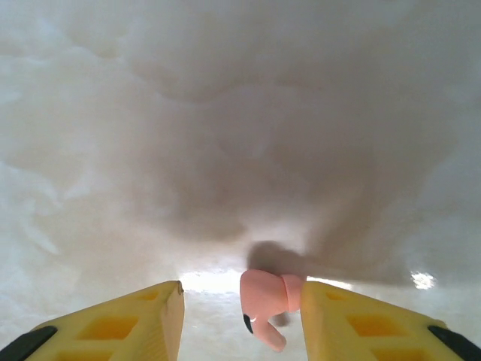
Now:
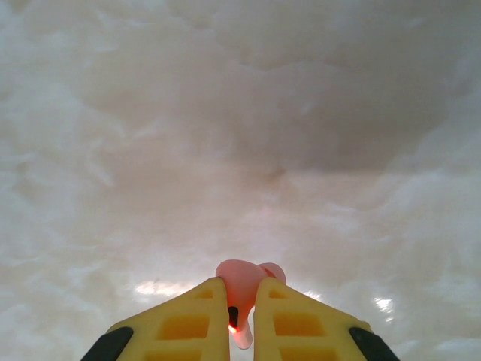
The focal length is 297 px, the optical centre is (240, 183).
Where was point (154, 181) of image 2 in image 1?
[98, 245]
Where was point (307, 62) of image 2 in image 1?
[250, 85]
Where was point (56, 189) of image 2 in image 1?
[2, 258]
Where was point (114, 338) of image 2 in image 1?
on the gripper
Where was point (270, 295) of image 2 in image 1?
on the gripper
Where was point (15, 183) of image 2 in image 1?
out of view
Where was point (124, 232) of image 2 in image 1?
[80, 300]
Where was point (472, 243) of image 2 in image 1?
out of view
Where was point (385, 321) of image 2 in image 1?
out of view
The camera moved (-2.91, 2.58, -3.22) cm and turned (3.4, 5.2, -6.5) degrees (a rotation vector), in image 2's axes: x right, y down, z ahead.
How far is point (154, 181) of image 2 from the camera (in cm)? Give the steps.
Match in image 1: (98, 245)
Lens distortion: small
With the camera's turn undone = (98, 245) rotated by (-3.4, -5.2, 6.5) degrees = (53, 248)
Shift in x = 53 - 154 = -101 px
Pixels from centre = 53 - 240 = -187 px
Depth = (focal length * move right - pixels from centre * move ahead) / shift = (297 * (-2.91) - (-187) * (-3.22)) / (-101) = (-864.27 - 602.14) / (-101) = -1466.41 / (-101) = 14.5 cm
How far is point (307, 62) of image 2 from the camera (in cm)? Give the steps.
Match in image 1: (250, 85)
Lens distortion: small
With the camera's turn undone = (250, 85) rotated by (-3.4, -5.2, 6.5) degrees = (233, 104)
Shift in x = 233 - 307 = -74 px
Pixels from centre = 233 - 240 = -7 px
Depth = (focal length * move right - pixels from centre * move ahead) / shift = (297 * (-2.91) - (-7) * (-3.22)) / (-74) = (-864.27 - 22.54) / (-74) = -886.81 / (-74) = 12.0 cm
